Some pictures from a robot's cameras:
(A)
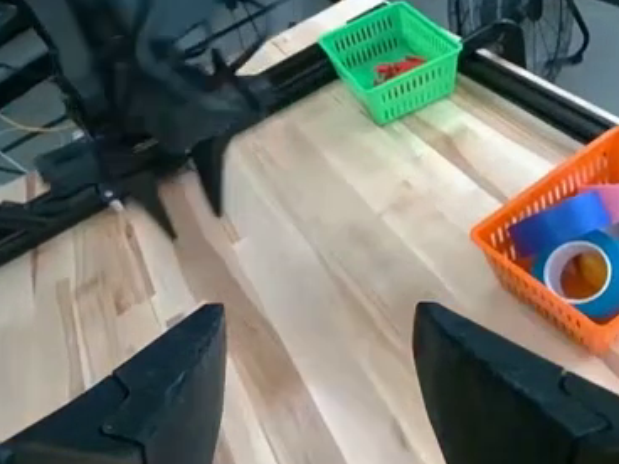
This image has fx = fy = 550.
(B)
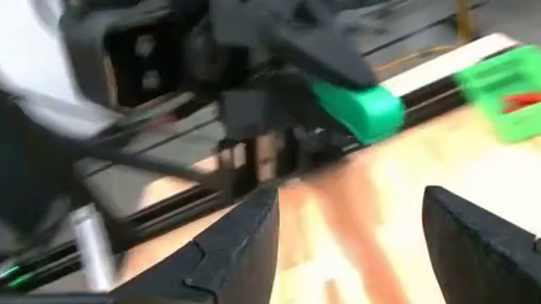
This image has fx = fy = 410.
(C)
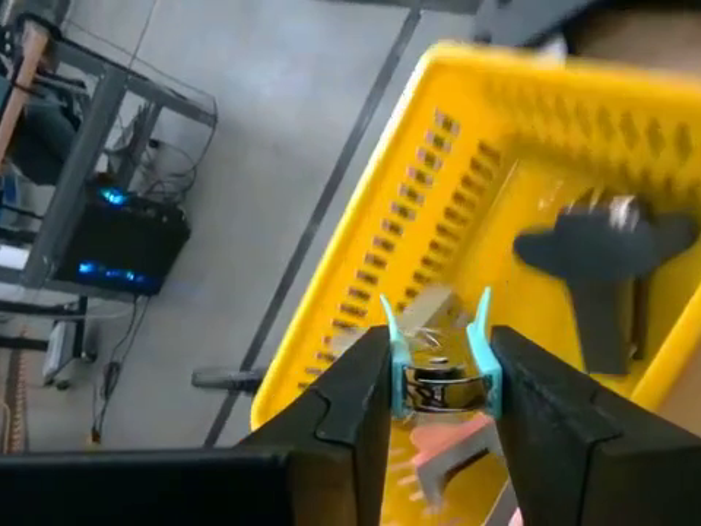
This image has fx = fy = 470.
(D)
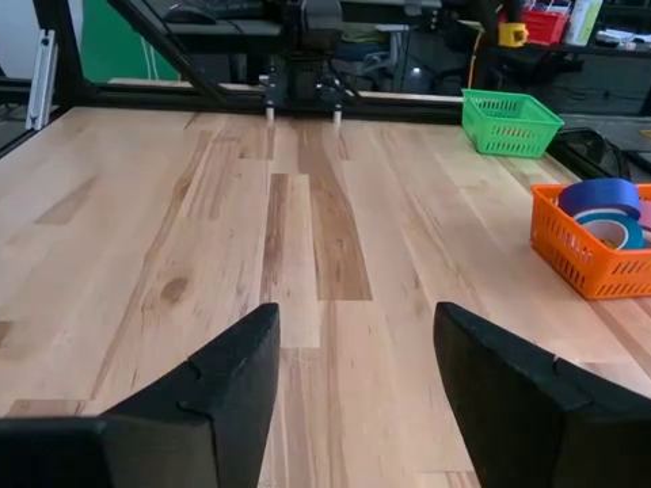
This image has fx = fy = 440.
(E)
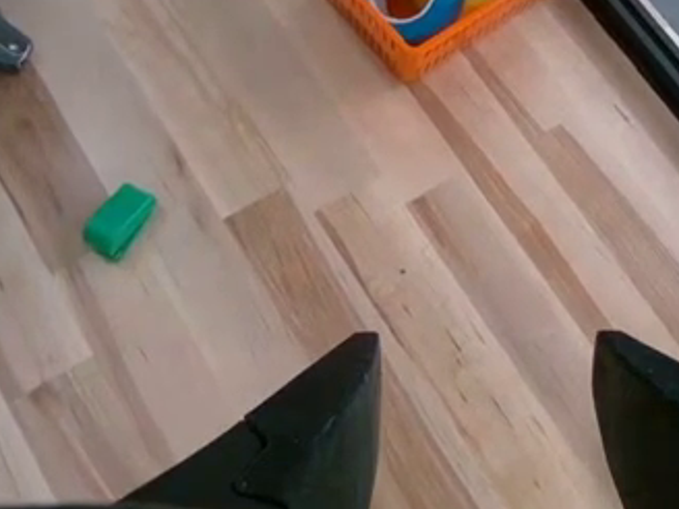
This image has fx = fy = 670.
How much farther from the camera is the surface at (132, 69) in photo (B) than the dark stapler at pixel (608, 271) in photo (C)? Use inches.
2.7 inches
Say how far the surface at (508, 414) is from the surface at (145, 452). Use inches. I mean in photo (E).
7.2 inches
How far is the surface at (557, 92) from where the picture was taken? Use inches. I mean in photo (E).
16.0 inches
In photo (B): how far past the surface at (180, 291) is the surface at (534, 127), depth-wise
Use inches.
17.4 inches
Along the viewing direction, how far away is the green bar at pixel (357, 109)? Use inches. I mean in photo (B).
6.0 inches
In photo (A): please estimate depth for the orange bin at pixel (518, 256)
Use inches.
15.7 inches
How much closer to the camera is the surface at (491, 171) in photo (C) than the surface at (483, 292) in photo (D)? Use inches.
7.0 inches
